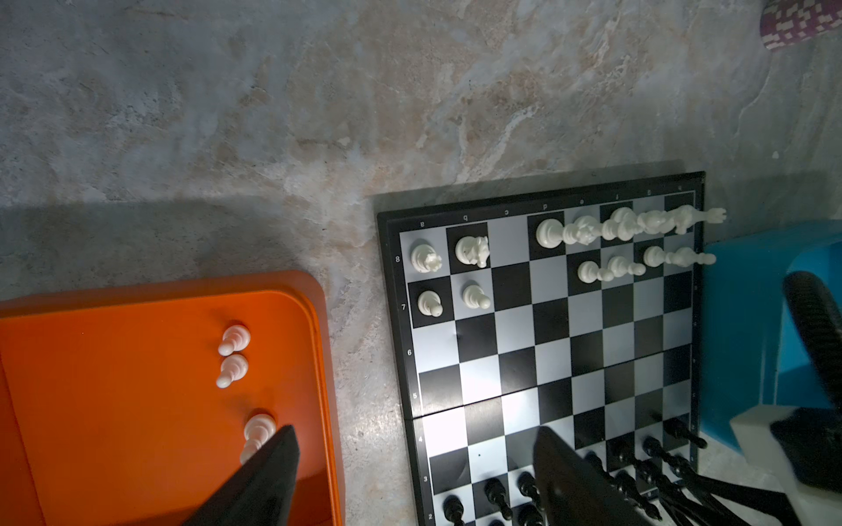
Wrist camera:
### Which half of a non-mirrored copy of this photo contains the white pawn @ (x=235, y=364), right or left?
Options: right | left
left

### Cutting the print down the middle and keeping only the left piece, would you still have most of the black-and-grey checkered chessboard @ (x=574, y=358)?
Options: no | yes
no

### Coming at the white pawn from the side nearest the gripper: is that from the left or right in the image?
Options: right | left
right

